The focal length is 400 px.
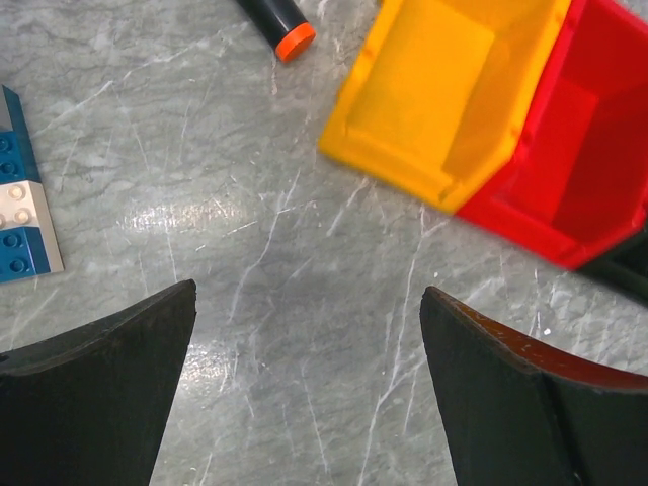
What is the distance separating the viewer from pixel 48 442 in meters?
0.07

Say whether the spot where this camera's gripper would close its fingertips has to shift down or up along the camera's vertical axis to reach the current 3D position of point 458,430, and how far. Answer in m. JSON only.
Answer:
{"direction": "down", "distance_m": 0.032}

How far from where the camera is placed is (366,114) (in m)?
0.32

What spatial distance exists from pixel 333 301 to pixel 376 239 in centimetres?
6.2

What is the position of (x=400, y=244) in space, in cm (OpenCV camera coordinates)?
(6.6, -0.1, 33.7)

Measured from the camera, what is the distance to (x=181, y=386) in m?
0.30

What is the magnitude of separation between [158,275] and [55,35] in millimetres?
185

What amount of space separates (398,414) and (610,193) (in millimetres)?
245

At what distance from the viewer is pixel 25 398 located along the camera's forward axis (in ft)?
0.21

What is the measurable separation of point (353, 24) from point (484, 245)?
0.22 meters

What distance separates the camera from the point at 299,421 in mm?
324

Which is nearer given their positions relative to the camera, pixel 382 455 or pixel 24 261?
pixel 24 261

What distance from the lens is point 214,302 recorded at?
30.7cm

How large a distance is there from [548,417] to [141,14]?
346 mm

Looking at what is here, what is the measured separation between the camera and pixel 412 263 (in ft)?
1.11

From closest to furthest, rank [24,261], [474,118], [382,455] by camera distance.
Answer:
[24,261] → [474,118] → [382,455]

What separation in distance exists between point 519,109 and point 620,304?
10.34 inches

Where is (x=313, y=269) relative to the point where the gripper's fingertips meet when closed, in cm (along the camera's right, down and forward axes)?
(-0.2, 0.2, 17.3)

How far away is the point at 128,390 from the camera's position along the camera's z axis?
0.10m

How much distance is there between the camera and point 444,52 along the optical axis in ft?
1.07

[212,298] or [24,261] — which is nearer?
[24,261]

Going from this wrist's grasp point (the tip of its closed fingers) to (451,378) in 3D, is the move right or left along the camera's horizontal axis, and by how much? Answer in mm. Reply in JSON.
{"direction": "right", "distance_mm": 43}

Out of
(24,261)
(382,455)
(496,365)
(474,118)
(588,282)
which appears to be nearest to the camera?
(496,365)

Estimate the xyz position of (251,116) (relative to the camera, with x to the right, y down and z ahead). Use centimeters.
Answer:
(-5.5, -10.0, 30.8)

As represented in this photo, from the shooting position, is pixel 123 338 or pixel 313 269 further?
pixel 313 269

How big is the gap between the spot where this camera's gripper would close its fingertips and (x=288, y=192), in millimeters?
178

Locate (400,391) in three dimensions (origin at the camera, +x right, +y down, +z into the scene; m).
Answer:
(0.067, 0.126, 0.341)
